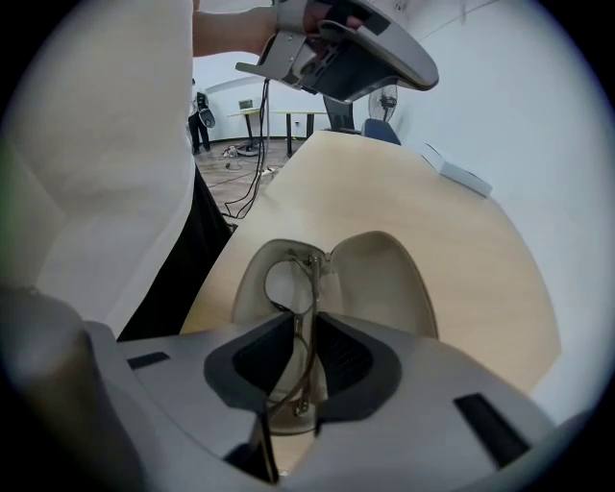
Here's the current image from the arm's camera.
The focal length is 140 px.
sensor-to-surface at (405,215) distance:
0.8 ft.
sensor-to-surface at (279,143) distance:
9.0 ft.
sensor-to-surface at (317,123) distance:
7.8 ft.
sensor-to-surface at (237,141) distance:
9.6 ft.
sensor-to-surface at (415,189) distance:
1.0 ft.
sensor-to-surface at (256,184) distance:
5.8 ft.
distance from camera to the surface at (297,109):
5.2 ft.
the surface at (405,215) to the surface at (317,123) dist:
10.3 ft.
